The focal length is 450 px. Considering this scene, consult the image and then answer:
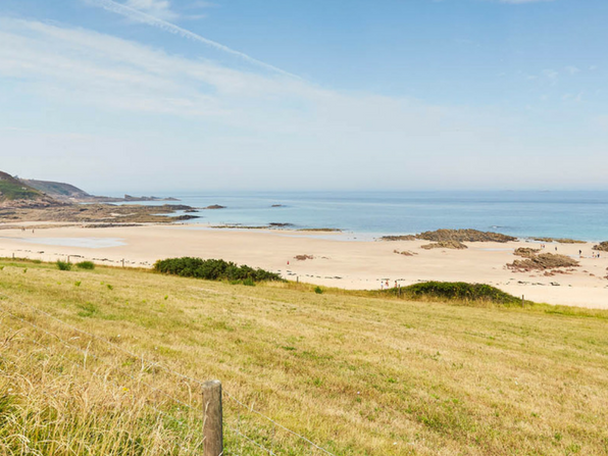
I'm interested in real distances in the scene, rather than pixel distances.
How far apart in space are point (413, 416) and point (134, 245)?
7499 cm

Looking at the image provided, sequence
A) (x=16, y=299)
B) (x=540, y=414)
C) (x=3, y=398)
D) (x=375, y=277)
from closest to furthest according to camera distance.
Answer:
(x=3, y=398) → (x=540, y=414) → (x=16, y=299) → (x=375, y=277)

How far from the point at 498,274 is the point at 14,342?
189 ft

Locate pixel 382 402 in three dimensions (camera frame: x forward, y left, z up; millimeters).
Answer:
(10611, -1824, -3896)

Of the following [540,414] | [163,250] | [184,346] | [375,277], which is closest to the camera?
[540,414]

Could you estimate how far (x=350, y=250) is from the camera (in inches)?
2983

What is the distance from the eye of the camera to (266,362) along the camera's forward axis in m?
12.7

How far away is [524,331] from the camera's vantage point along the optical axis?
2252 centimetres

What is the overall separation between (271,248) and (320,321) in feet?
189

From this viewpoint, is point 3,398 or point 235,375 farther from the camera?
point 235,375

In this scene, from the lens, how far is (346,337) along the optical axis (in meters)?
16.9

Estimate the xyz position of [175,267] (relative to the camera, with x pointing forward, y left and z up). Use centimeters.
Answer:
(3851, 1016, -308)

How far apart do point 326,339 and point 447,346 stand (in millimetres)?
4655

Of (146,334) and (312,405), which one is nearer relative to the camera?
(312,405)

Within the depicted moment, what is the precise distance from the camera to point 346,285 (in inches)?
1874

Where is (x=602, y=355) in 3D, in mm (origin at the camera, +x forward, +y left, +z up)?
(18153, -12211, -5170)

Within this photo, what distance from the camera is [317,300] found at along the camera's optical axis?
2783 cm

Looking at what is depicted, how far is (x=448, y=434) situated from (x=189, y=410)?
17.0ft

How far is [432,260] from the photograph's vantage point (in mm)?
66517

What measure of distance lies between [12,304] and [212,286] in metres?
15.9

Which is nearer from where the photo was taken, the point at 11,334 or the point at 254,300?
the point at 11,334

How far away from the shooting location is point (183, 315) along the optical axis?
17.5 metres

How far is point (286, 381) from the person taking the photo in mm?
11240
